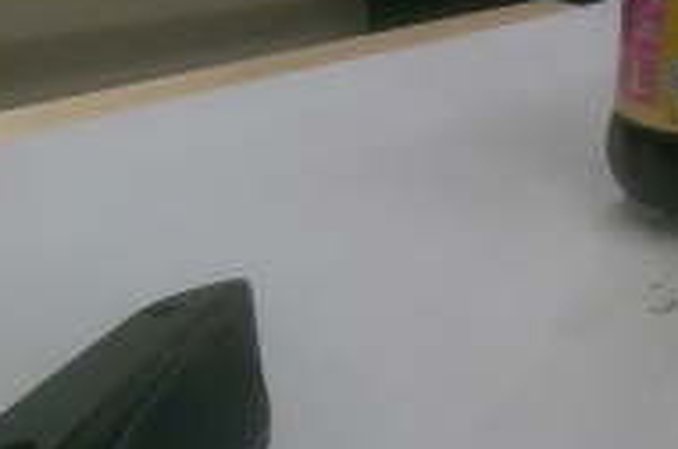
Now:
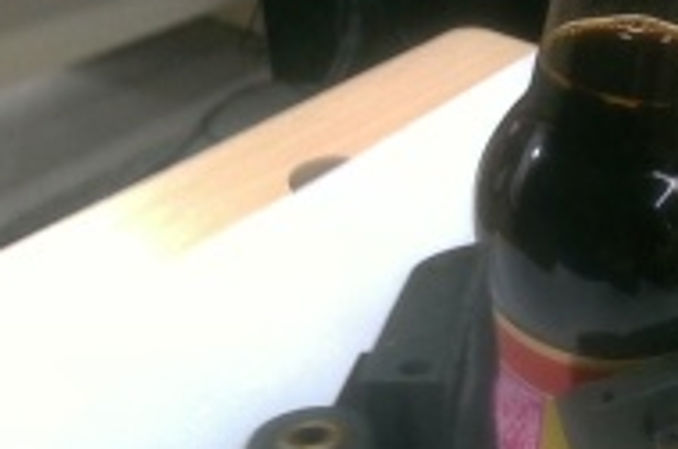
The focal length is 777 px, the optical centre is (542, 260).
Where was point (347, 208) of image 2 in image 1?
[444, 57]
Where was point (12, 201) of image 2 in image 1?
hidden
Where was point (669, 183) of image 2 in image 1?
out of view
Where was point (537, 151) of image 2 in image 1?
out of view
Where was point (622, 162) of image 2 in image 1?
out of view
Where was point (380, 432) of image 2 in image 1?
on the gripper
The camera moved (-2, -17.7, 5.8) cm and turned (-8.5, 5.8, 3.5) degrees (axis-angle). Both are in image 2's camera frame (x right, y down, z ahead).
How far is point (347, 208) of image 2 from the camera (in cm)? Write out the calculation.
In image 1: (444, 57)
Lens distortion: small
With the camera's turn undone = (444, 57) rotated by (8.5, -5.8, -3.5) degrees = (338, -68)
Parallax in y = -68 − 208 = -276 px
Pixels from centre = -68 − 260 = -328 px
Depth = (focal length × move down − pixels from centre × move ahead) ÷ parallax = (777 × (-17.7) − (-328) × 5.8) ÷ (-276) = (-13752.9 − (-1902.4)) ÷ (-276) = -11850.5 ÷ (-276) = 42.9 cm
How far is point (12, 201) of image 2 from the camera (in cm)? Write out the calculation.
In image 1: hidden, so can't triangulate
Depth ≈ 155.2 cm
